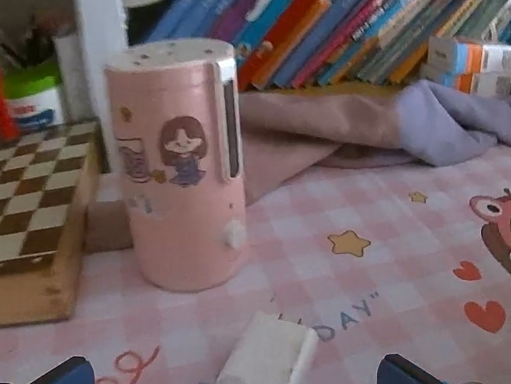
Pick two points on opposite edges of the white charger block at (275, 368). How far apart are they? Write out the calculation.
True span: about 4.1 cm
Opposite edges: (233, 351), (302, 379)
Apparent span = sqrt((302 - 233)^2 + (379 - 351)^2) = 74 px
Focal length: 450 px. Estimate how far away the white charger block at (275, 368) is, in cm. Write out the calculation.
Depth = focal length * true span / apparent span = 450 * 4.1 / 74 = 24.9 cm
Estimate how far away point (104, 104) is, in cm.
42.6
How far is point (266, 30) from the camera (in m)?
0.491
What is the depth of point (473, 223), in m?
0.372
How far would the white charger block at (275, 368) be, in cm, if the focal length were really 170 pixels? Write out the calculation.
Depth = focal length * true span / apparent span = 170 * 4.1 / 74 = 9.4 cm
